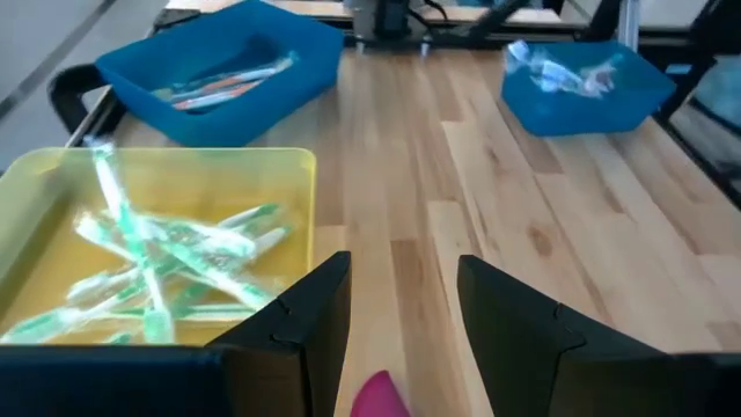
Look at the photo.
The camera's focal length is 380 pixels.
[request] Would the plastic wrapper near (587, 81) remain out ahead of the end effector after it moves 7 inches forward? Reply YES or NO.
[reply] YES.
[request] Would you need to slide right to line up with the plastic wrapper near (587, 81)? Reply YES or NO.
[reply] YES.
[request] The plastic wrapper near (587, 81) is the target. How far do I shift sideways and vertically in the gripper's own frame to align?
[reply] 9.2 inches right and 2.0 inches up.
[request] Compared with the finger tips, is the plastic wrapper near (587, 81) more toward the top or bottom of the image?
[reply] Top.
